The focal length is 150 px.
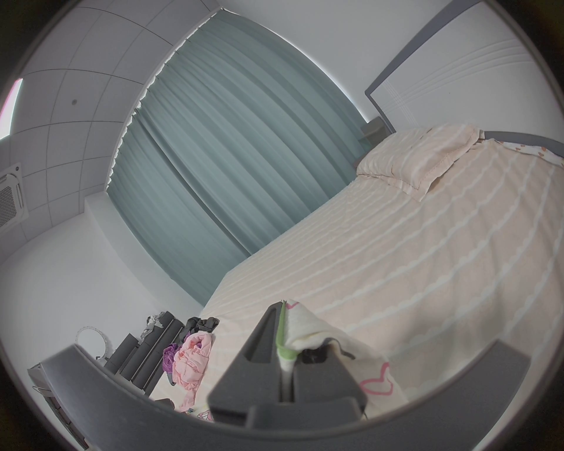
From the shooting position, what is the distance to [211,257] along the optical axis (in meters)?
1.828

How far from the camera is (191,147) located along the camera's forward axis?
1335mm

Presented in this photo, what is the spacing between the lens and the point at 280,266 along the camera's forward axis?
77.8cm

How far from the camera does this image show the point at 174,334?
162.7 cm

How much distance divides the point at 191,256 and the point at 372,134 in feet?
8.003

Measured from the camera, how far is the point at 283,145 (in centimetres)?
125.7

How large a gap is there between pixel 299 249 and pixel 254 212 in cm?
86.1

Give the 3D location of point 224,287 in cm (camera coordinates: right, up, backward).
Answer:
(-47.6, -51.7, -117.2)

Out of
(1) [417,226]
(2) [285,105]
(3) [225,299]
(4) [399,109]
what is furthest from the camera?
(2) [285,105]

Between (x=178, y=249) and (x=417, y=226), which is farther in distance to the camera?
(x=178, y=249)

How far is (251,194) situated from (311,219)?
27.73 inches

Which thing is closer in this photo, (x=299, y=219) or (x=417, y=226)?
(x=417, y=226)

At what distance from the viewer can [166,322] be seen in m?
1.664

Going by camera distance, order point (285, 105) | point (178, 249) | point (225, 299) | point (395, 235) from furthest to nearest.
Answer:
point (178, 249) > point (285, 105) > point (225, 299) > point (395, 235)

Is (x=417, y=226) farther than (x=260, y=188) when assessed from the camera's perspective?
No

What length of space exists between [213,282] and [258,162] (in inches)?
68.19

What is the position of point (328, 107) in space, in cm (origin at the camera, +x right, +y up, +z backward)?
(41.2, 105.1, -110.4)

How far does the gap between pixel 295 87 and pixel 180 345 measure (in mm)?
2010

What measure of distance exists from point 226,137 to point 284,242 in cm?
112.5

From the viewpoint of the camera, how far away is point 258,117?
1180mm

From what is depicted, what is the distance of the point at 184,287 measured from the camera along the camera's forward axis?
2.148 metres

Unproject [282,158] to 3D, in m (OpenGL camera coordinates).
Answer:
(0.007, 0.599, -1.301)

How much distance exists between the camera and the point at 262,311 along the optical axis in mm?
536
